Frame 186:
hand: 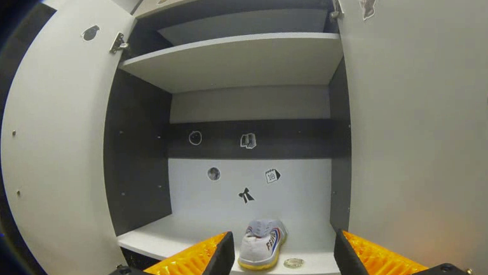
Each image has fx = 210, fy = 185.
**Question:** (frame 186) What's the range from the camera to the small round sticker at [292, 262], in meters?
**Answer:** 0.287 m.

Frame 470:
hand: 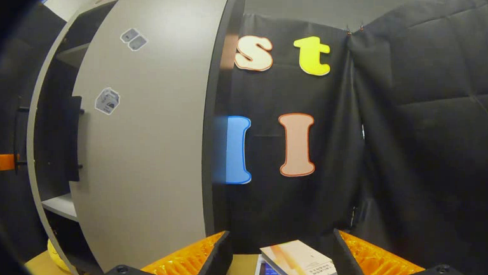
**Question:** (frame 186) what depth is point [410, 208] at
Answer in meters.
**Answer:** 0.105 m.

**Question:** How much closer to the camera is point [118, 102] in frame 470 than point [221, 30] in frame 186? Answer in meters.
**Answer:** 0.212 m.

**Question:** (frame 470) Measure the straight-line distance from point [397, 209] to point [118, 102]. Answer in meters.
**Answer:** 0.862 m.

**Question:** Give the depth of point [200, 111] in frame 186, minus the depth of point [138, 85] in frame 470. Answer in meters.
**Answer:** 0.318 m.

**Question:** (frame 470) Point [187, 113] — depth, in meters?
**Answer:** 0.310 m.

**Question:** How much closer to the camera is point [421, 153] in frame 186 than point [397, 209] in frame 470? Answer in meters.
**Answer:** 0.430 m.

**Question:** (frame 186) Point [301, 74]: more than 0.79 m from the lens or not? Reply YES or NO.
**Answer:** NO.

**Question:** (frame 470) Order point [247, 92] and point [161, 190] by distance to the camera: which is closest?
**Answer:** Point [161, 190].

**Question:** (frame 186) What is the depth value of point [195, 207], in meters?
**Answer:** 0.564 m.

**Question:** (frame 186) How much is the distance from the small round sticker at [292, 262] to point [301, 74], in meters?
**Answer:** 0.468 m.

